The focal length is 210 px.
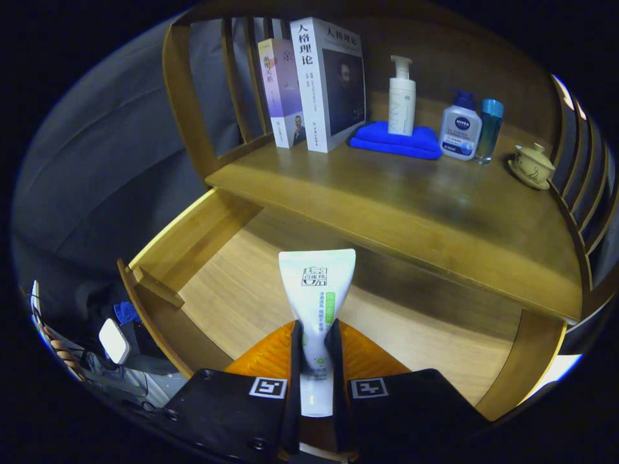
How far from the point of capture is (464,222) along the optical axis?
0.538 ft

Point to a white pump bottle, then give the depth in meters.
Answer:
(402,96), 0.241 meters

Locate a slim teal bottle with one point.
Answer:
[489,129]

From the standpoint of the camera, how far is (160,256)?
244mm

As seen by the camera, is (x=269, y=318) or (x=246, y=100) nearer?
(x=269, y=318)

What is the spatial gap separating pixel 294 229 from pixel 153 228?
65.5 cm

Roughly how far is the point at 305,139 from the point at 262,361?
0.361 meters

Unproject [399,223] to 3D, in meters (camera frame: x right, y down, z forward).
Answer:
(0.079, -0.009, 0.175)

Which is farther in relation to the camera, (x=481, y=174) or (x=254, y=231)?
(x=254, y=231)

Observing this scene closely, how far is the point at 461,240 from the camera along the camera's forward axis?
0.150 m

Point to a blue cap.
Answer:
[465,100]

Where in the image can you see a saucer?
(540, 183)

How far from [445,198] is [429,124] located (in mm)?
270

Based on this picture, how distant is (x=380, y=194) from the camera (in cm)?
20.7

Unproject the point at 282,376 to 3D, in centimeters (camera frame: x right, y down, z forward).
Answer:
(-1.3, 6.9, 6.9)

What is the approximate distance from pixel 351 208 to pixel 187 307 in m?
0.280

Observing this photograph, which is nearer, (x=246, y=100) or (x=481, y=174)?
(x=481, y=174)

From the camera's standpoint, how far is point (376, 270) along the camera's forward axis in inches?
10.67

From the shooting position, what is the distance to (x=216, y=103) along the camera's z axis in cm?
59.2

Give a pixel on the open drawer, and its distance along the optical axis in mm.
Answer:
[238,290], 275 mm

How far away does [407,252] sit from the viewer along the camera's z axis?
15.2cm

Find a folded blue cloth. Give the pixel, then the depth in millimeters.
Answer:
[396,140], 262 millimeters

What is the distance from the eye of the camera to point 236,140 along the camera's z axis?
0.733m
